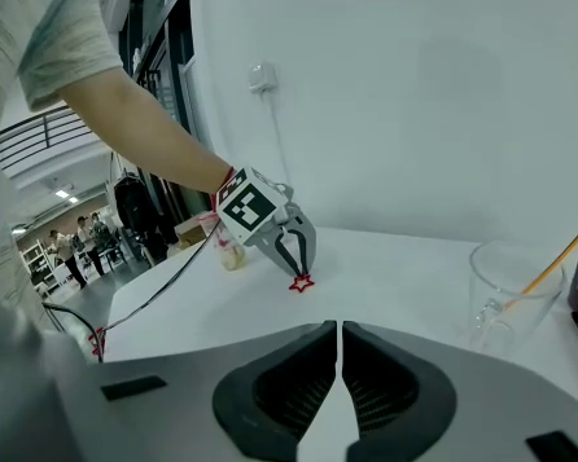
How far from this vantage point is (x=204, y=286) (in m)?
0.441

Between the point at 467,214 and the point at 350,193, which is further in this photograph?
the point at 350,193

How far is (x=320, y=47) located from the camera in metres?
0.406

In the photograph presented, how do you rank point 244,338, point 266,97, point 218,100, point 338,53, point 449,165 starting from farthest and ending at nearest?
1. point 218,100
2. point 266,97
3. point 338,53
4. point 449,165
5. point 244,338

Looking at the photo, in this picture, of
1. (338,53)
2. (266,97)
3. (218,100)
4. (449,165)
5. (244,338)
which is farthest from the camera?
(218,100)

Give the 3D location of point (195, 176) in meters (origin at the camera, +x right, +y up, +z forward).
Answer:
(-0.151, 0.084, 0.304)

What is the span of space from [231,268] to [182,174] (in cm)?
25.1

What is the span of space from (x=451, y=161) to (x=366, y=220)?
0.280 m

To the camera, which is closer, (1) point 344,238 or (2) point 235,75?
(1) point 344,238

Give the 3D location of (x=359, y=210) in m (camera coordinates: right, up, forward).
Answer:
(0.201, 0.060, 0.534)

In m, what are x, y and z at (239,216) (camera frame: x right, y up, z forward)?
(-0.066, 0.018, 0.261)

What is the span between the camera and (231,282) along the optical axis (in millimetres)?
422

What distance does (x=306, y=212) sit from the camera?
0.686 meters

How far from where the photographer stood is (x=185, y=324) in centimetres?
33.0

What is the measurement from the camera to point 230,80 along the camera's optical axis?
0.677m

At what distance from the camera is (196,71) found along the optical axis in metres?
1.339

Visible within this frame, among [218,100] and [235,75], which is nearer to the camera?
[235,75]

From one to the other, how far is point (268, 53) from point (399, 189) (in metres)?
0.602

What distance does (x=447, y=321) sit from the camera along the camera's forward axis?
6.64 inches

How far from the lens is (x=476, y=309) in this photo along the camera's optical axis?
0.101m

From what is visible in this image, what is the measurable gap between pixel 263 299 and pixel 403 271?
0.242 m

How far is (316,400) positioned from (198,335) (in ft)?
0.891

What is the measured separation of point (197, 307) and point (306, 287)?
21.9 cm
